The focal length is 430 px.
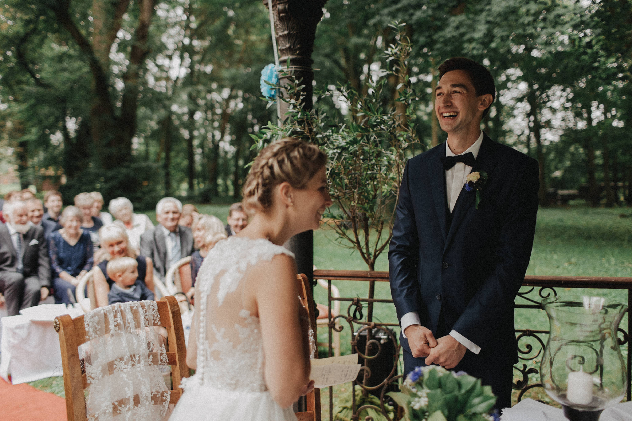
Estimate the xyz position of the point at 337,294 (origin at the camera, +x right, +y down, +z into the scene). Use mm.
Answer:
(249, 991, 5137)

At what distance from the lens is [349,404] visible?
11.0ft

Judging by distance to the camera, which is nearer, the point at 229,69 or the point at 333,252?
the point at 333,252

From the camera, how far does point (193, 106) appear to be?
14719mm

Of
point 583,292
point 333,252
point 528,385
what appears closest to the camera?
point 528,385

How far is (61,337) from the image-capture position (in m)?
1.53

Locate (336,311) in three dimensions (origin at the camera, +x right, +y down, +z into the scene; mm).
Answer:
(232, 1169, 5035)

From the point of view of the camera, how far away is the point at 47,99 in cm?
1212

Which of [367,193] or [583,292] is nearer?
[367,193]

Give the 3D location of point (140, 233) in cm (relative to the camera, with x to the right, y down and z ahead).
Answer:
(-227, 30, 562)

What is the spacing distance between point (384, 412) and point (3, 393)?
3506mm

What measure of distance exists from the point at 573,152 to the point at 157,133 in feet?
59.4

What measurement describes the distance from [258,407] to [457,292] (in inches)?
36.9

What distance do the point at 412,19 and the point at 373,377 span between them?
7988mm

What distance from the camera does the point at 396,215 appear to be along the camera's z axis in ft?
6.66

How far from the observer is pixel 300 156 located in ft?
4.01

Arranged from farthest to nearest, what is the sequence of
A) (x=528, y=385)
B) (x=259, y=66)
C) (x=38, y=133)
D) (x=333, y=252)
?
(x=259, y=66) → (x=38, y=133) → (x=333, y=252) → (x=528, y=385)

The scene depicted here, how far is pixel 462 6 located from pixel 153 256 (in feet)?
28.5

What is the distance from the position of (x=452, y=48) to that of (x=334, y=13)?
472cm

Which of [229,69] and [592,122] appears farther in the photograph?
[229,69]

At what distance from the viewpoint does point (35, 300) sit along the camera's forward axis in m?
4.87

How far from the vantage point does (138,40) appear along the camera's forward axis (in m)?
13.0

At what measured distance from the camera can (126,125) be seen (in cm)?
1363
